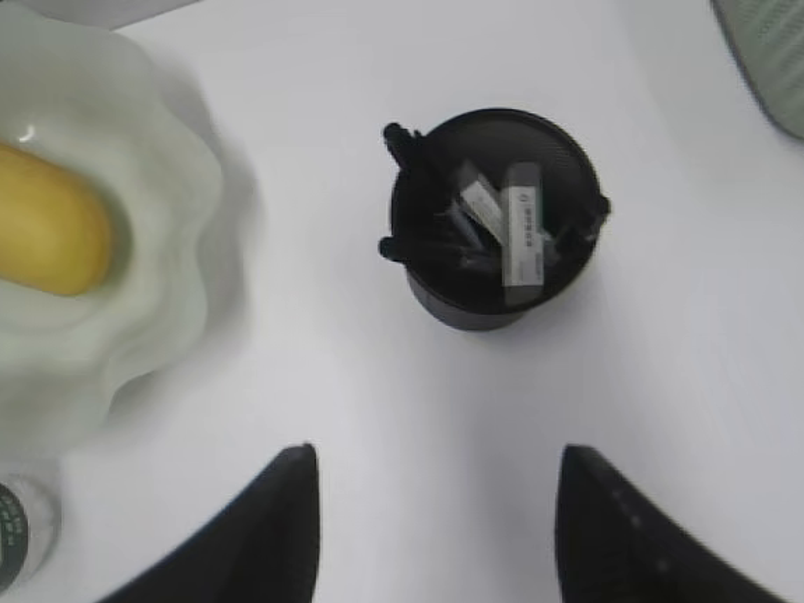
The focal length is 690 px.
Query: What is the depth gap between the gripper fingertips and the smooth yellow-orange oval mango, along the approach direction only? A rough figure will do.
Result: Still 21 centimeters.
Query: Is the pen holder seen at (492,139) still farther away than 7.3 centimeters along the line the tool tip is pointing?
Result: Yes
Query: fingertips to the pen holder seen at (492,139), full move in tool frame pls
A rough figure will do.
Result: Move the gripper 2 centimeters right, 4 centimeters up and 18 centimeters forward.
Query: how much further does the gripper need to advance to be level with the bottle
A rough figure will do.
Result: Around 17 centimeters to go.
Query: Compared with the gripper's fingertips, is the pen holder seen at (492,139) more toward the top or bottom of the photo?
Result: The pen holder seen at (492,139) is closer to the top edge than the gripper's fingertips.
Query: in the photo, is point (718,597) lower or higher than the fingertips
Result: In the photo, point (718,597) appears lower than the fingertips.
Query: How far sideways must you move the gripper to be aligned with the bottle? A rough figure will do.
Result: My estimate is 19 centimeters left.
